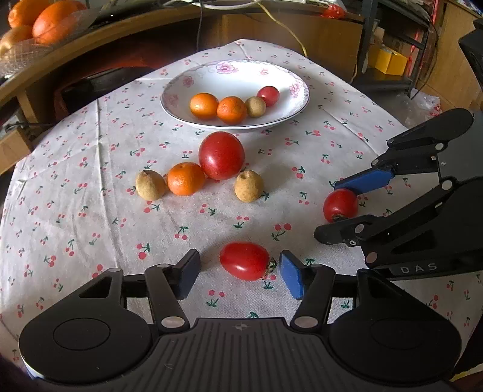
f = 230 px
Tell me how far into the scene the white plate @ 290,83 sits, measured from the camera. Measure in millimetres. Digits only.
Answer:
272
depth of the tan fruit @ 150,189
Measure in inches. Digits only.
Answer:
7.0
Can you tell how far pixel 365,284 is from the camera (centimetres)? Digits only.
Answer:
7.7
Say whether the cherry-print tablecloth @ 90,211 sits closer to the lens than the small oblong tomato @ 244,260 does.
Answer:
no
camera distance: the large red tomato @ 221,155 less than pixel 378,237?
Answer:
no
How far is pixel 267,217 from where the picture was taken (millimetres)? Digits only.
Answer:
187
